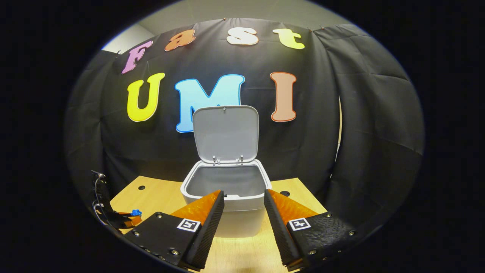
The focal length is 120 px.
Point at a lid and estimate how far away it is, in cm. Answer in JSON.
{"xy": [226, 124], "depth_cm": 34.2}
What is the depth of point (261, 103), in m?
0.561
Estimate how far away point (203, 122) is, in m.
0.335
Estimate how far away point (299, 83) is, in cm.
55.3
